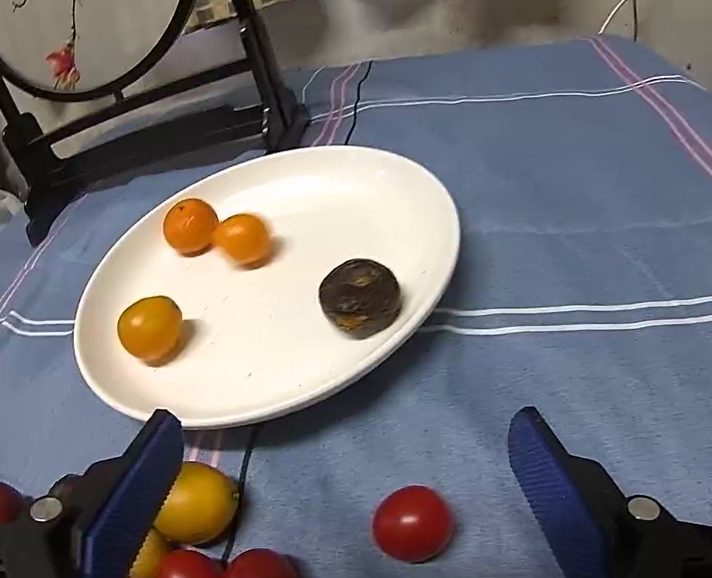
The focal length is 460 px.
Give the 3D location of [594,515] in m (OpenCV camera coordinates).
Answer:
(0.043, 0.041, 0.068)

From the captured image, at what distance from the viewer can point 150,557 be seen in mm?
159

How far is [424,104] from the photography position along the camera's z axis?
46.6cm

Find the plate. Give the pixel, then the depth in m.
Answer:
[406, 199], 0.309 m

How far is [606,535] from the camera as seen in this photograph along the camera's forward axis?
6.3cm

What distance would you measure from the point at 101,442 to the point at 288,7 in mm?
1047

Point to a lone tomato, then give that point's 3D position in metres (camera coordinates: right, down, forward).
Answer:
(411, 524), at (0.020, 0.084, 0.150)

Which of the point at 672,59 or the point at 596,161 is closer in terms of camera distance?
the point at 596,161

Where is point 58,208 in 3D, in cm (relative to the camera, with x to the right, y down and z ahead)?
(-39.5, -10.7, 51.9)

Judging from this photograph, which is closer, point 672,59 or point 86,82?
point 86,82

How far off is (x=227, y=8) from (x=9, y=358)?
0.843 meters

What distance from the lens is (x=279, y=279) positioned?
0.299 metres

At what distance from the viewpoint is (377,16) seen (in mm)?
957

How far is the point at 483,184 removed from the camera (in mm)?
336

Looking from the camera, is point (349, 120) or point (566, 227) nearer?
point (566, 227)

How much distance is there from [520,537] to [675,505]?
6.9cm

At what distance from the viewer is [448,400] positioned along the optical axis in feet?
0.695

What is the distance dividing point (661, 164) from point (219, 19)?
915 mm

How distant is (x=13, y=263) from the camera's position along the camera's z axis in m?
0.447
